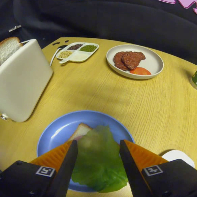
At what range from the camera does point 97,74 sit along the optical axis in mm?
339

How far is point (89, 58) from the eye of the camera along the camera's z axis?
40.0 centimetres

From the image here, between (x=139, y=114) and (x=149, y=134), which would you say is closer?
(x=149, y=134)

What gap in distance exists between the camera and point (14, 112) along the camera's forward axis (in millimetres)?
207

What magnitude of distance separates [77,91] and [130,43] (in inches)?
15.21

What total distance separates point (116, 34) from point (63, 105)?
0.492 m

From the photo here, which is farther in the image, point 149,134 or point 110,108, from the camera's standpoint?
point 110,108

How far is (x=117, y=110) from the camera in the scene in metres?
0.259

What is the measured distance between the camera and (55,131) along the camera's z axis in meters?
0.213

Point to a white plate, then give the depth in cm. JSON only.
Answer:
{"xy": [154, 62], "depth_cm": 34.5}

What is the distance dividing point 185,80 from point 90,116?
35.2 centimetres

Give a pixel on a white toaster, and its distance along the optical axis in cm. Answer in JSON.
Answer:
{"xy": [16, 82], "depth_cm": 19.8}

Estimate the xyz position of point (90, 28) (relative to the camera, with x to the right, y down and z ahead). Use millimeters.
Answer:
(-50, -455, 505)

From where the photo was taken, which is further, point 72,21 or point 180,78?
point 72,21

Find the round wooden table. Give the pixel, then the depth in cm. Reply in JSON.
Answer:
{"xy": [168, 108], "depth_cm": 24.8}

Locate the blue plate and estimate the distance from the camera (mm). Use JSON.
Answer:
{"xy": [57, 132], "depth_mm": 214}

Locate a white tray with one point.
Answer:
[178, 157]

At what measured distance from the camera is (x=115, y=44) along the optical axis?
0.455 metres

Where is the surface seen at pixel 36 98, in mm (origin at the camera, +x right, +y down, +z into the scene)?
(-172, 1, 275)

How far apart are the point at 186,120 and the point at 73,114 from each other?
289 mm

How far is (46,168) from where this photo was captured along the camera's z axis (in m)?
0.066

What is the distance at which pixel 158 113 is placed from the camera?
0.800ft
